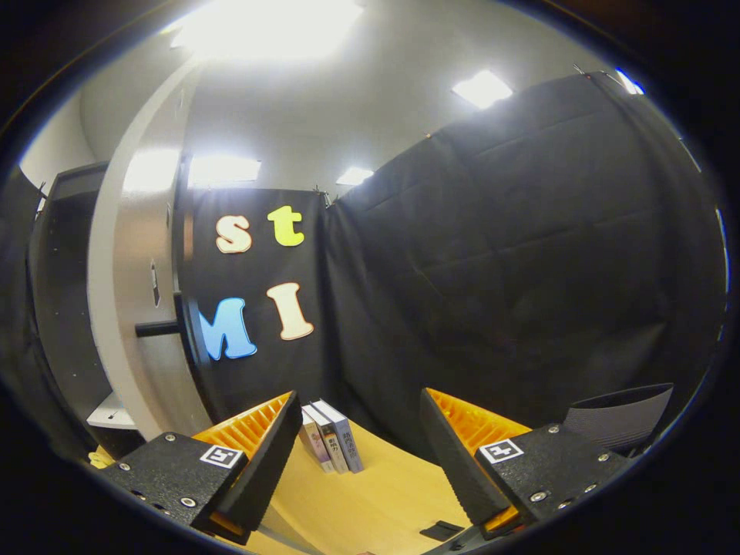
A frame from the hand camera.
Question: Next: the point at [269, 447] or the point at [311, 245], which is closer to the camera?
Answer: point at [269, 447]

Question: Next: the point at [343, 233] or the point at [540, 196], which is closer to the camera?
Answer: point at [540, 196]

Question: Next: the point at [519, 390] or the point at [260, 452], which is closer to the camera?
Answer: point at [260, 452]

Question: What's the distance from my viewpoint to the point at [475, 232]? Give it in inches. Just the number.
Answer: 24.5

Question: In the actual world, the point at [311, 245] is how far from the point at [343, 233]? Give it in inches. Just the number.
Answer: 6.7

